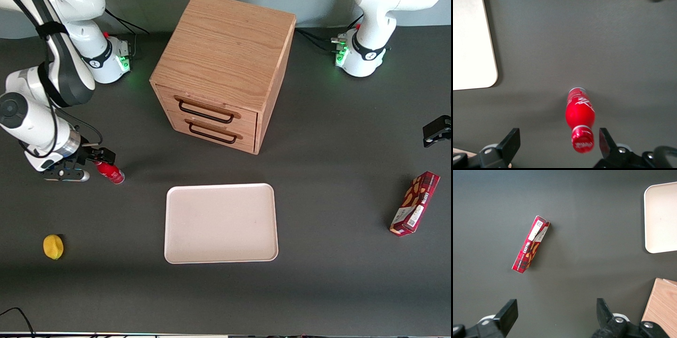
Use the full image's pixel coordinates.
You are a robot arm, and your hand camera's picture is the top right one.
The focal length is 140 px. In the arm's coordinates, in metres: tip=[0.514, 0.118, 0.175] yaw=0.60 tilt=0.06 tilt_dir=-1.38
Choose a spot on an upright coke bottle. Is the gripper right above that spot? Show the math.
Upright coke bottle: pixel (580, 118)
Where the gripper would land: (564, 92)
Gap right in the picture ~ 0.027 m
Gap up in the picture ~ 0.001 m
Picture right, in the arm's axes = (cos(yaw), sin(yaw)) = (cos(0.60), sin(0.60)) = (0.825, 0.565)
Picture up, in the arm's axes = (-sin(yaw), cos(yaw)) = (-0.565, 0.825)
Move = gap right * picture right + gap up * picture up = 0.027 * (0.825, 0.565) + 0.001 * (-0.565, 0.825) = (0.022, 0.016) m
New position = tip + move = (0.514, 0.118) + (0.022, 0.016) = (0.536, 0.134) m
Length of the move = sqrt(0.022**2 + 0.016**2) = 0.027 m
Lined up (within 0.02 m)? 0.027 >= 0.02, so no
